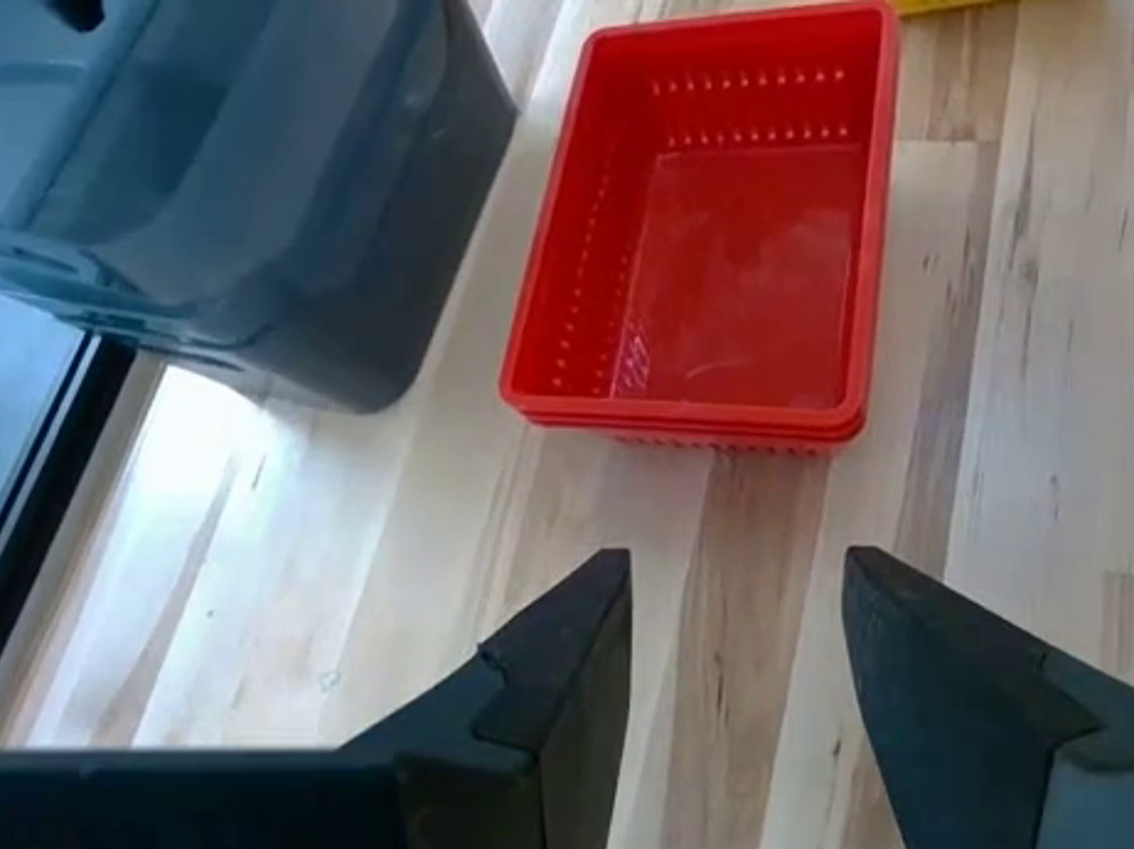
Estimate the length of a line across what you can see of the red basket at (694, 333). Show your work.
True span ≈ 11.3 cm
Edge pixels: (544, 203), (882, 232)
Span in pixels = sqrt((882 - 544)^2 + (232 - 203)^2) = 339 px
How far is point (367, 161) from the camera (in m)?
0.298
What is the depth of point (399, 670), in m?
0.314
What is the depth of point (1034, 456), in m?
0.274
